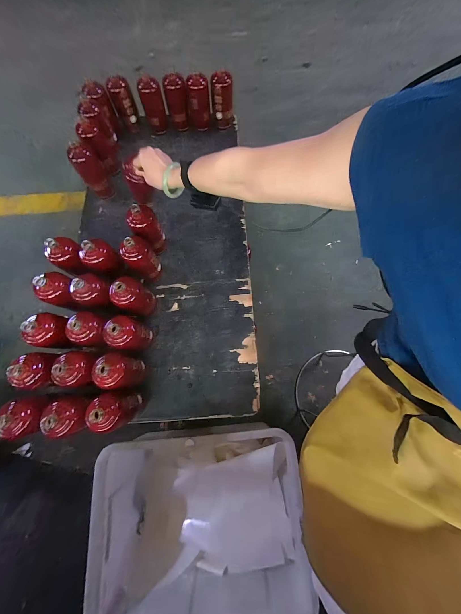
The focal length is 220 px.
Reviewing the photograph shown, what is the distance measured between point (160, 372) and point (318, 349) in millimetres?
695

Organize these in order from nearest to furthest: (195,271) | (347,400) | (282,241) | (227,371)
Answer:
(347,400) < (227,371) < (195,271) < (282,241)

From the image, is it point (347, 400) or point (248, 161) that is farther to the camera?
point (347, 400)

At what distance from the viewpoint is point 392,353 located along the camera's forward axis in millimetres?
358

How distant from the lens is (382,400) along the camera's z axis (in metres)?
0.369

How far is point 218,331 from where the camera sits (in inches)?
27.17

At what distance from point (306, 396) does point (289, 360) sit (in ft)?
0.507

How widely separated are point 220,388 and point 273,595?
535 millimetres

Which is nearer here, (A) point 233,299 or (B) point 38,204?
(A) point 233,299

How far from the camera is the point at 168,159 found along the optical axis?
1.642 feet

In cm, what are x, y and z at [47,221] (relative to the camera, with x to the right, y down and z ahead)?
(-94.3, -44.9, 110.1)

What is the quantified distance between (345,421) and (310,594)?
588 millimetres

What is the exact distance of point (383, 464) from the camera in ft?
1.129

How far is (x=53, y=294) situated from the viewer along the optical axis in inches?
21.81

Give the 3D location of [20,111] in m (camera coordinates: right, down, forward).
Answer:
(-1.324, -1.242, 1.318)

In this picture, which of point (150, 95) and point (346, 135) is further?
point (150, 95)

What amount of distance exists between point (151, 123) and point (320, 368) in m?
1.251

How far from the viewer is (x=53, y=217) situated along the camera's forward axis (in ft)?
3.665

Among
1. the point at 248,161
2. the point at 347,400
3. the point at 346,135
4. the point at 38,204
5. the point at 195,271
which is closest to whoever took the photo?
the point at 346,135

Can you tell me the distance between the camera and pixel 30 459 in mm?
890

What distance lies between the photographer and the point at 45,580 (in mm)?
670

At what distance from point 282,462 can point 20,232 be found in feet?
4.998

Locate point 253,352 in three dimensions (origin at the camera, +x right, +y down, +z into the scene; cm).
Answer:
(7.1, 13.5, 66.5)
